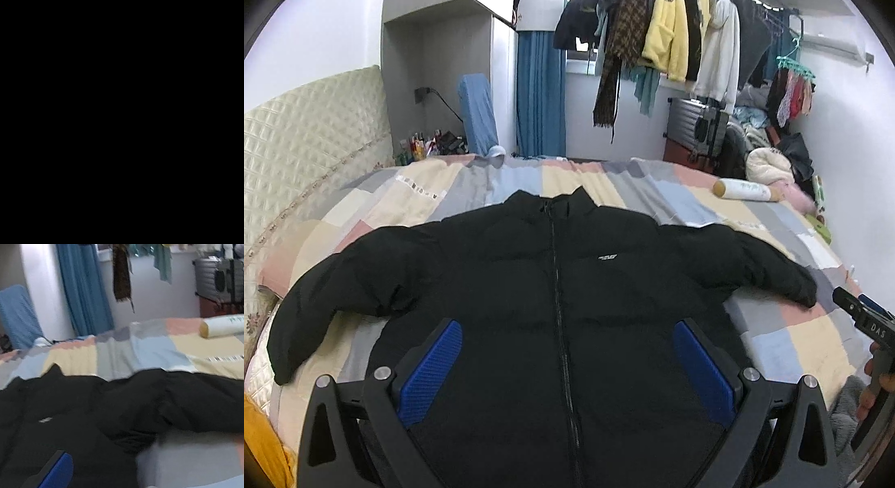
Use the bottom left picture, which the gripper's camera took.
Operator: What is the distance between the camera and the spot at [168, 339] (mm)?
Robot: 770mm.
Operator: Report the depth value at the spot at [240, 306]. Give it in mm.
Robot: 1601mm.
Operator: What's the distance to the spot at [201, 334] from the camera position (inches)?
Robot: 29.3in.
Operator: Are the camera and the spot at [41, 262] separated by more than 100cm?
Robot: Yep.
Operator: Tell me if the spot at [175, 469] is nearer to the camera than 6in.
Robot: Nope.
